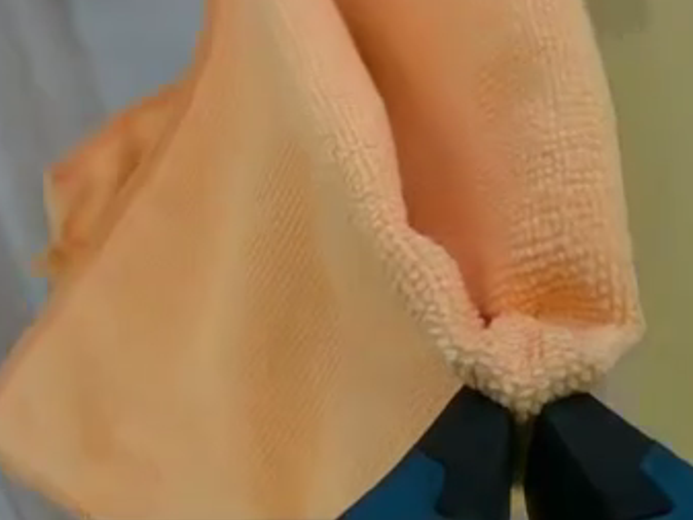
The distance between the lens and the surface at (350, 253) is 10.2 centimeters.
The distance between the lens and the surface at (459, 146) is 9.9 centimeters.
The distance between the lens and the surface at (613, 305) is 8.7 centimeters.
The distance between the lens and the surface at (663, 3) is 19.9 centimeters.
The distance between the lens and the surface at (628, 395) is 21.7 centimeters.
